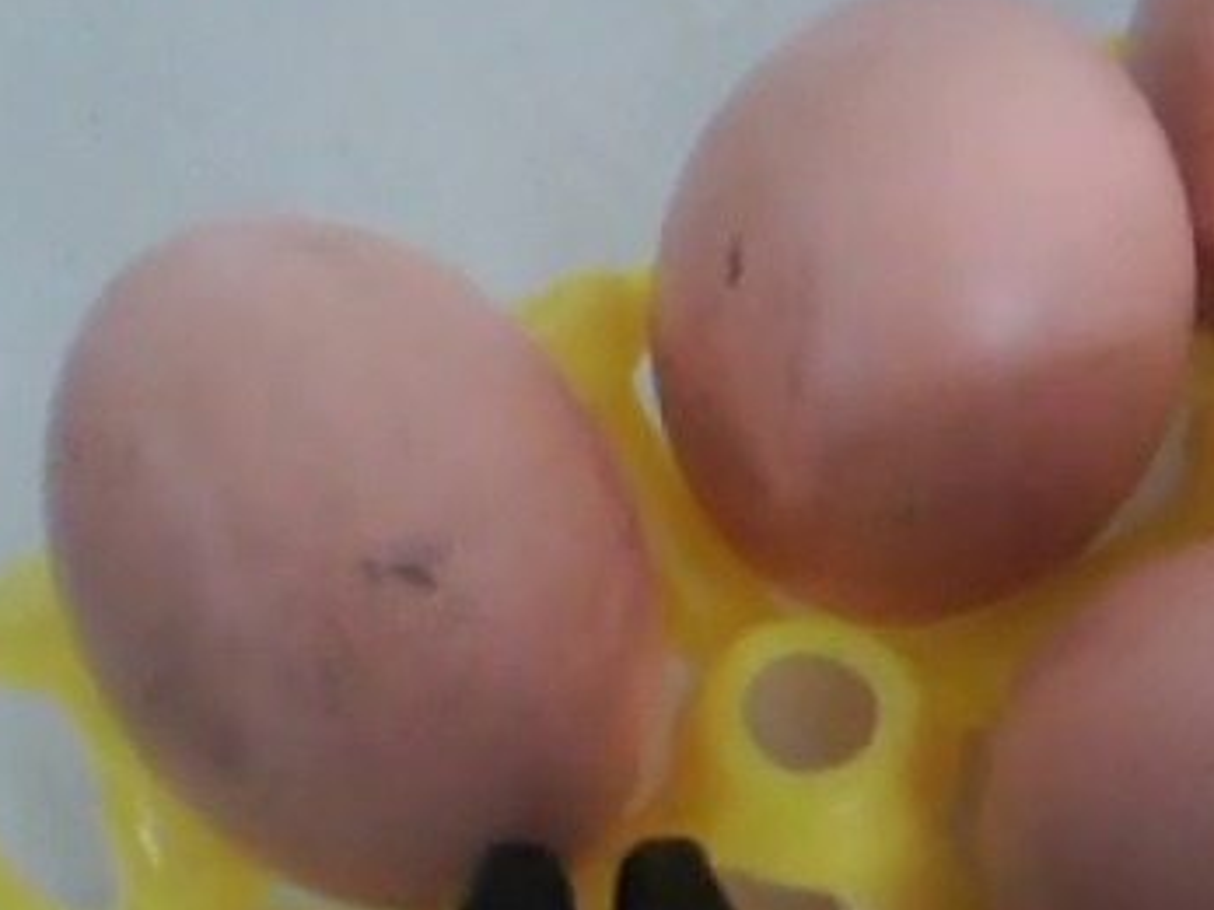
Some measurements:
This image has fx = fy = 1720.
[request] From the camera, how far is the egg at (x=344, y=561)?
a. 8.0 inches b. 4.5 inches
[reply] b
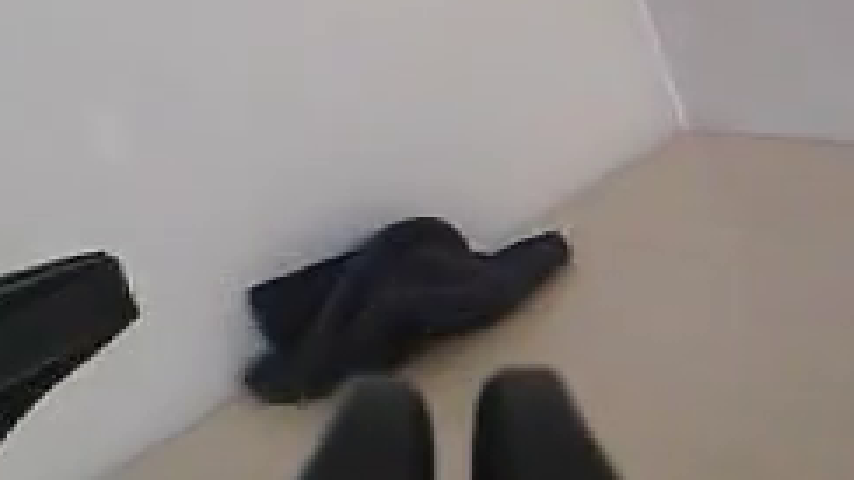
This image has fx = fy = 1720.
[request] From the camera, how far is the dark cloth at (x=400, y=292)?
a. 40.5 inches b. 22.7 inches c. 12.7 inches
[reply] a
